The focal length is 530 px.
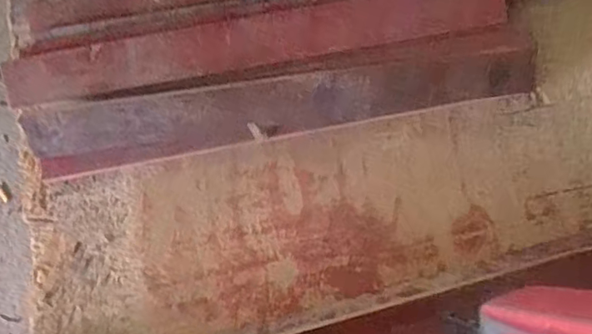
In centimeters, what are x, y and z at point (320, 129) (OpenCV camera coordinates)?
(2.5, -3.9, 54.6)

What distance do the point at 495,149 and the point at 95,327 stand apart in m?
0.448

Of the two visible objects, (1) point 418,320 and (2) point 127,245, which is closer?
(1) point 418,320

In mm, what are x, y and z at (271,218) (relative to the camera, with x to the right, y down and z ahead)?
(-25, 53, 549)

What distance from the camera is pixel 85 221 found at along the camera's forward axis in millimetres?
561

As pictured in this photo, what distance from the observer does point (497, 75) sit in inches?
20.86

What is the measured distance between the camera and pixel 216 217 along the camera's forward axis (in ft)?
1.809

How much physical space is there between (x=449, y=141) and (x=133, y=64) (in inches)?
13.18

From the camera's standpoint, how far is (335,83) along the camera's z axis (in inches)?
20.82

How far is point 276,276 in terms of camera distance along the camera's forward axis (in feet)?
1.741

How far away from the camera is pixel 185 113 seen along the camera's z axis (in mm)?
548

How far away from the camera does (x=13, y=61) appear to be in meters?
0.550

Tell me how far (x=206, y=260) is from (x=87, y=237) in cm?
12.8

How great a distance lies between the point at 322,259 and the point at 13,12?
45.0 cm

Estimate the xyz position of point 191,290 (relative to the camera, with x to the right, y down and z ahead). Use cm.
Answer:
(-10.5, 12.3, 53.4)

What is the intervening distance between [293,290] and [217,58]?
0.244 metres

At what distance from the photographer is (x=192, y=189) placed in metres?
0.559

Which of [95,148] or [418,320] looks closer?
[418,320]

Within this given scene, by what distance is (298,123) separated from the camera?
1.779 ft

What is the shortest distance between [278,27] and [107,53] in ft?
0.579
